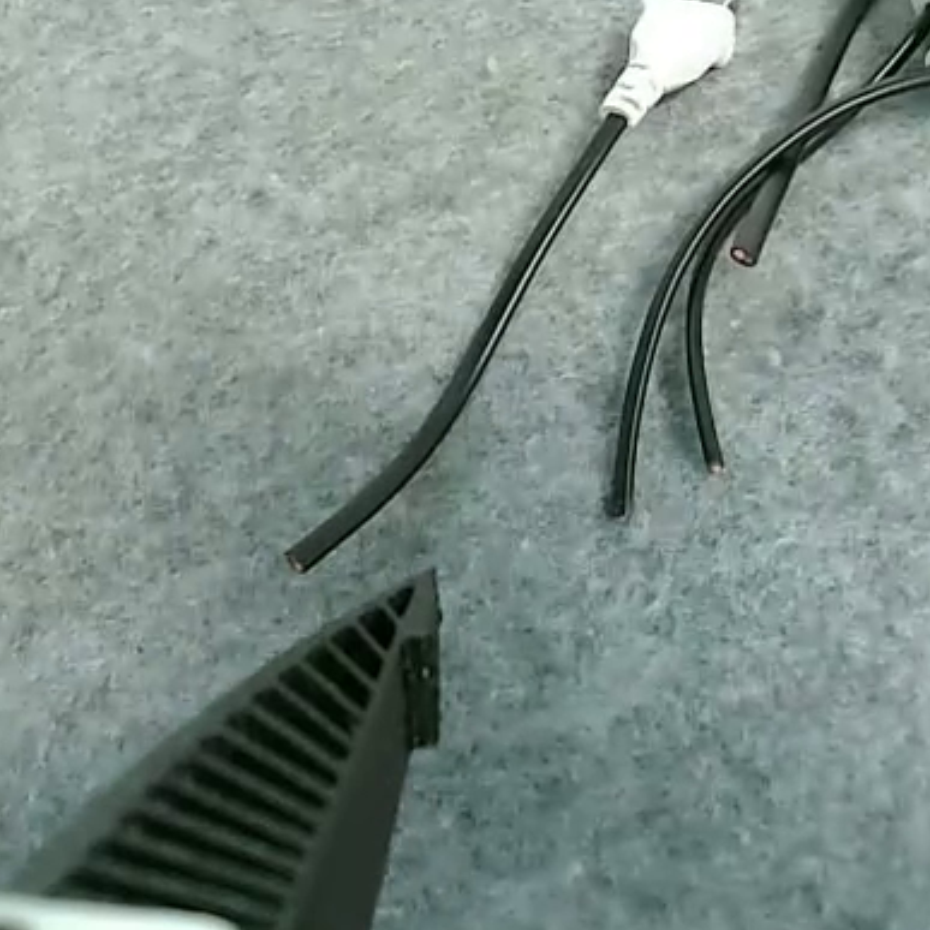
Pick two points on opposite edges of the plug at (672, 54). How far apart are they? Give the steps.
True span ≈ 2.0 cm
Edges: (630, 38), (711, 69)
Span in the image = √((711 - 630)² + (69 - 38)²) = 87 px
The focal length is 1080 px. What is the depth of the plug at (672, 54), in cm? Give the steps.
Distance from the camera = focal length × true span / span in the image = 1080 × 2.0 / 87 = 24.8 cm
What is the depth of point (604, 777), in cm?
18.6
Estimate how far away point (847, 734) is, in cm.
18.1
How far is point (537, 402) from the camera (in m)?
0.22
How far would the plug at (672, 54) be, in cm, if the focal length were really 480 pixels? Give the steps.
Distance from the camera = focal length × true span / span in the image = 480 × 2.0 / 87 = 11.0 cm
